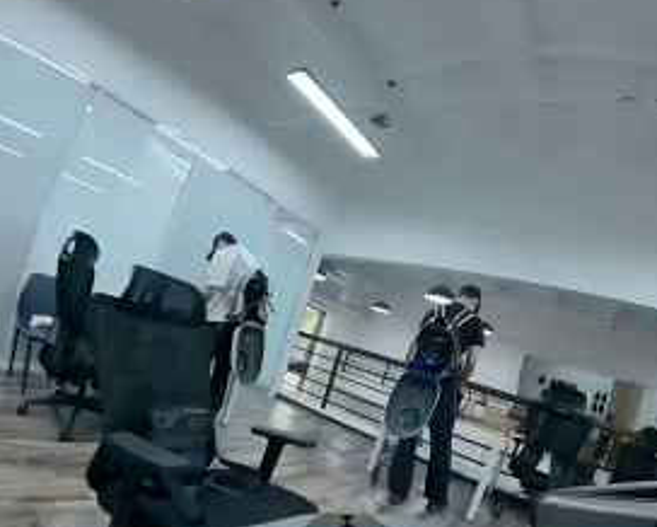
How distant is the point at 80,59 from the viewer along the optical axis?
264.3cm

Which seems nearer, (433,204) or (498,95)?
(498,95)

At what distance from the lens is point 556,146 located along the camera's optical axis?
11.958 feet

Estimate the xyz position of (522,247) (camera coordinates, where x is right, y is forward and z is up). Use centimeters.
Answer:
(210.0, 368.8, 22.3)

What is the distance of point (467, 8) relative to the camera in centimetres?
272.2

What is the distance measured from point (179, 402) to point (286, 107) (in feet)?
13.210

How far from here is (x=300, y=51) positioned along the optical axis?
3599 mm

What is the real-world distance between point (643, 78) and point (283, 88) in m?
3.704

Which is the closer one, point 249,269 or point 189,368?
point 189,368

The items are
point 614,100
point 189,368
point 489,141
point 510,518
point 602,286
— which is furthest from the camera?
point 489,141

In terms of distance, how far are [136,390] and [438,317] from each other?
196.2 centimetres

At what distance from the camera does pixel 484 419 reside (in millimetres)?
2615

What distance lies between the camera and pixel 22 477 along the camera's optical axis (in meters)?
1.176

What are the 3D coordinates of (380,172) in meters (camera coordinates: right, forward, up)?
(0.708, 5.046, 1.267)

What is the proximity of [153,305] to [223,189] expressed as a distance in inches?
115.80

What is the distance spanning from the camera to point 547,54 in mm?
2785

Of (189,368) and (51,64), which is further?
(51,64)

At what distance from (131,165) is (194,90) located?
1011mm

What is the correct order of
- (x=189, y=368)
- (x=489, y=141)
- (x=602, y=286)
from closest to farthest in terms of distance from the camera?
(x=189, y=368) → (x=602, y=286) → (x=489, y=141)

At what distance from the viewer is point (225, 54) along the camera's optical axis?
3690 mm

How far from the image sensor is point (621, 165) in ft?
10.682

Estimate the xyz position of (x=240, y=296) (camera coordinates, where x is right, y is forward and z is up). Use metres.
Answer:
(-0.625, 2.545, -0.222)

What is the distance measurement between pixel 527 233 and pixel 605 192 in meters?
0.953
